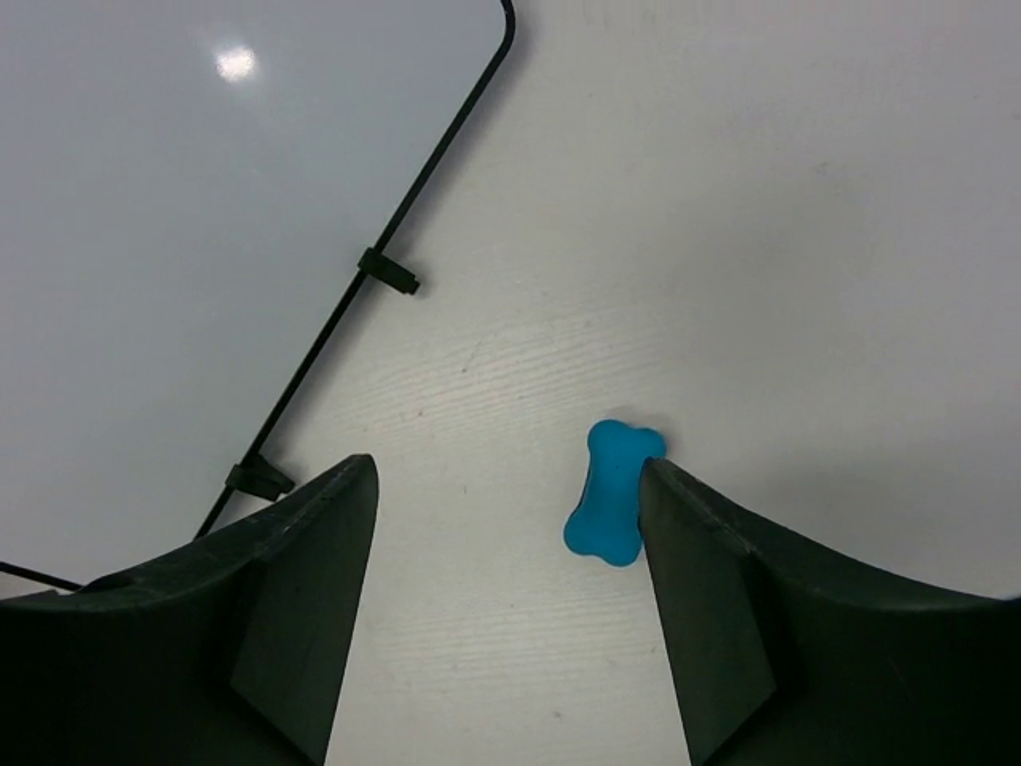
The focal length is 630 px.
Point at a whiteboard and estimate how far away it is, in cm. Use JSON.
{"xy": [208, 155], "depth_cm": 31.7}
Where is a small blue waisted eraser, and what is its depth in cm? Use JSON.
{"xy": [600, 527], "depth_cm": 31.6}
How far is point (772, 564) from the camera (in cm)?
8.1
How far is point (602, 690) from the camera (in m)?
0.33
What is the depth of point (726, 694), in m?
0.09
